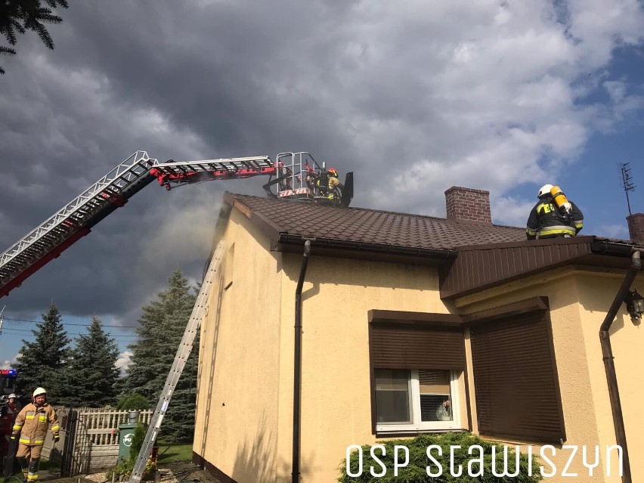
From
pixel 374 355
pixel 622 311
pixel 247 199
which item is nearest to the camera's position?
pixel 622 311

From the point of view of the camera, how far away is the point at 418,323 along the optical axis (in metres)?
7.50

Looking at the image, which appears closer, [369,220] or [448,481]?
[448,481]

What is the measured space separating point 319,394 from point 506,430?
8.87 feet

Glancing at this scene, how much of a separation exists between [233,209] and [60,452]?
804 centimetres

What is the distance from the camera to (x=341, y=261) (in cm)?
730

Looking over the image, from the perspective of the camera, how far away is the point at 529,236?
283 inches

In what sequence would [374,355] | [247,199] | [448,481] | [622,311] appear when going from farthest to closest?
[247,199] → [374,355] → [622,311] → [448,481]

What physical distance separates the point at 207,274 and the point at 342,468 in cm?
588

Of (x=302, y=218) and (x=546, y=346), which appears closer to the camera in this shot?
(x=546, y=346)

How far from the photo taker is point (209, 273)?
10.4m

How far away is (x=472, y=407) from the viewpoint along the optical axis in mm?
7395

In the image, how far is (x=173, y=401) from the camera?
19375 mm

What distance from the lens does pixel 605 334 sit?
5.65 metres

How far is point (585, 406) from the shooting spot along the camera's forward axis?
5520 mm

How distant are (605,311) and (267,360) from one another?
14.9 ft

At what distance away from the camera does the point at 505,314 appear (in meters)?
6.86

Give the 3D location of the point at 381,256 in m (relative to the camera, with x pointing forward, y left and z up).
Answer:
(7.35, -0.92, -0.23)

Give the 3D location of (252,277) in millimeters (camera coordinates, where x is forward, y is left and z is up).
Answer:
(8352, 1221, -627)

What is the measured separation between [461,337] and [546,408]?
189 cm

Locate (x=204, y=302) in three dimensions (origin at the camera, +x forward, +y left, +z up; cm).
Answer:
(980, 243, -127)

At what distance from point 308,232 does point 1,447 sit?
30.2 ft

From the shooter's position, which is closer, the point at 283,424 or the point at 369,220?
the point at 283,424
